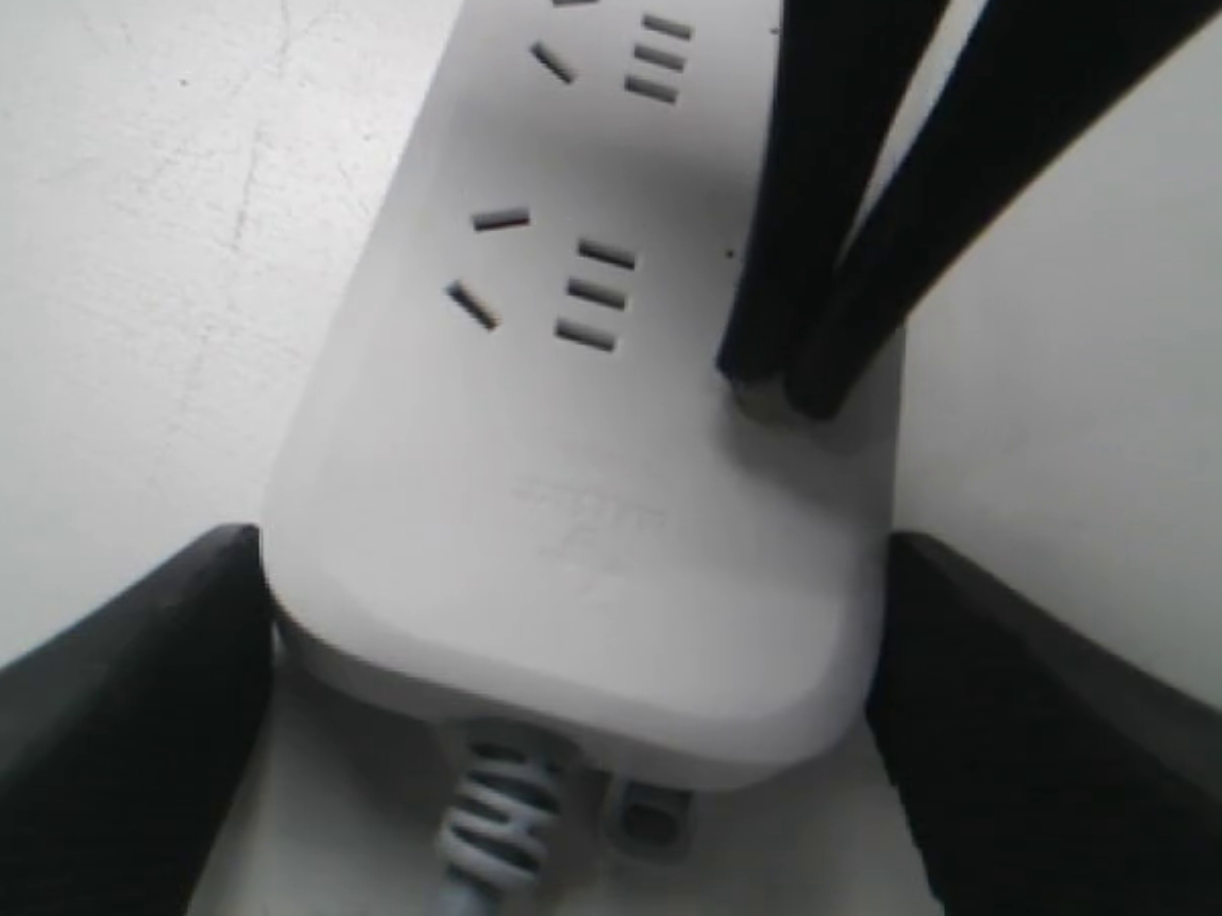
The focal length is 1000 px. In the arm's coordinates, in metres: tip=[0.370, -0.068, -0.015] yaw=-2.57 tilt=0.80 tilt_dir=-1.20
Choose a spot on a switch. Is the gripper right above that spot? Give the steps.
Switch: pixel (757, 404)
Where the gripper would land: (579, 648)
Error right in the image: about 0.015 m
Error up in the image: about 0.023 m
Image right, in the arm's axes = (cos(yaw), sin(yaw)) = (cos(-2.57), sin(-2.57)) = (-0.841, -0.541)
Image up, in the arm's axes = (-sin(yaw), cos(yaw)) = (0.541, -0.841)
Move = error right * image right + error up * image up = 0.015 * (-0.841, -0.541) + 0.023 * (0.541, -0.841) = (0.000, -0.027) m
Target = tip + move = (0.370, -0.068) + (0.000, -0.027) = (0.370, -0.095) m
Length of the move = sqrt(0.000^2 + (-0.027)^2) = 0.027 m
Lined up (within 0.02 m)? 0.027 >= 0.02, so no
